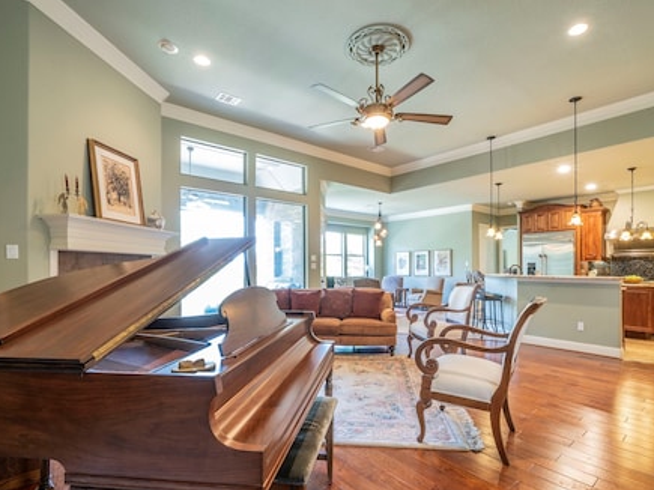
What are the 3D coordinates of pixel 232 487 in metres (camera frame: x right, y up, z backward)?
(-0.24, -0.65, -0.90)

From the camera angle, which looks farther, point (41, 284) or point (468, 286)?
point (468, 286)

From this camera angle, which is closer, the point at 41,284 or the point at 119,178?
the point at 41,284

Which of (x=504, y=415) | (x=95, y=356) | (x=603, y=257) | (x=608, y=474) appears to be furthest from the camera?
(x=603, y=257)

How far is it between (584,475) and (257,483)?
205 centimetres

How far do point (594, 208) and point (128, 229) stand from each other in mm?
8453

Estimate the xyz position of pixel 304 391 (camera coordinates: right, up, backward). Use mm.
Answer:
(-77, -587, -1349)

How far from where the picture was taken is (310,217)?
20.5 ft

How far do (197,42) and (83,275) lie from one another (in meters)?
2.74

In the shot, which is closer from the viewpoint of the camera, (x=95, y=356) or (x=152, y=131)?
(x=95, y=356)

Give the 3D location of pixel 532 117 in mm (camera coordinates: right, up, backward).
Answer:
(2882, 1735, -4627)

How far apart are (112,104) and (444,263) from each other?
791 centimetres

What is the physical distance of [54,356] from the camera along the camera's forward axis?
1.06 m

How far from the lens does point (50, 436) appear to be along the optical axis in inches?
41.6

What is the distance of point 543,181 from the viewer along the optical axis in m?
6.09

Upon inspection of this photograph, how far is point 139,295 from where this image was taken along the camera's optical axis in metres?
1.40

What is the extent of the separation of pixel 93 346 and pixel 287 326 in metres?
0.95

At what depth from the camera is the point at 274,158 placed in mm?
5983

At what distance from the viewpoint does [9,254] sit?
303 cm

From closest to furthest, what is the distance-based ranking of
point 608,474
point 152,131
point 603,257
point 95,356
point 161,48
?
point 95,356
point 608,474
point 161,48
point 152,131
point 603,257

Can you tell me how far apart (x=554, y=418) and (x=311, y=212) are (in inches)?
185

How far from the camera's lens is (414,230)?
1032 cm

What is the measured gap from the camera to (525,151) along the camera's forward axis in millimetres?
5173
